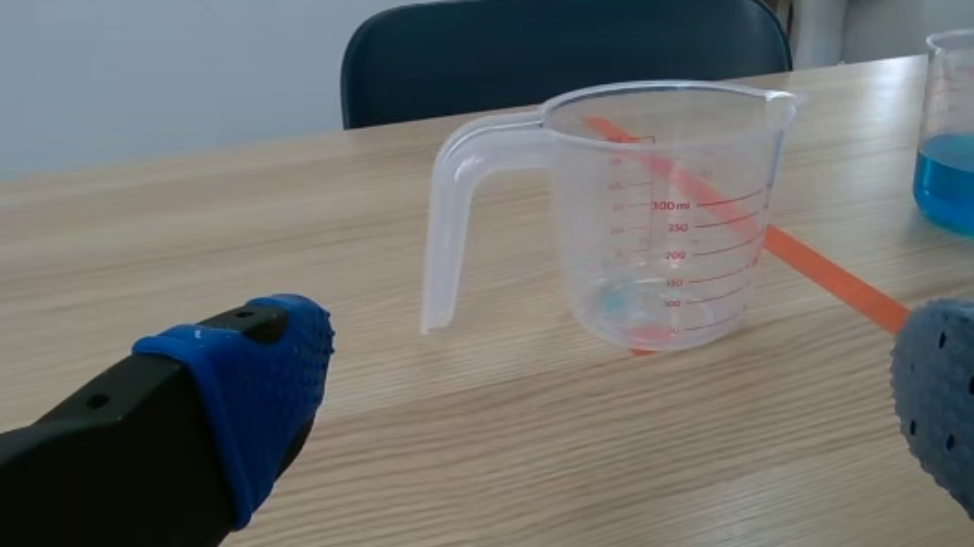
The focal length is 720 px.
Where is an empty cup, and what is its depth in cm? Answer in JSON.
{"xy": [657, 215], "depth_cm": 24.2}
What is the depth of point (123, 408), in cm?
7.3
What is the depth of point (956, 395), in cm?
9.7
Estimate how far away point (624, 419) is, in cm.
24.6
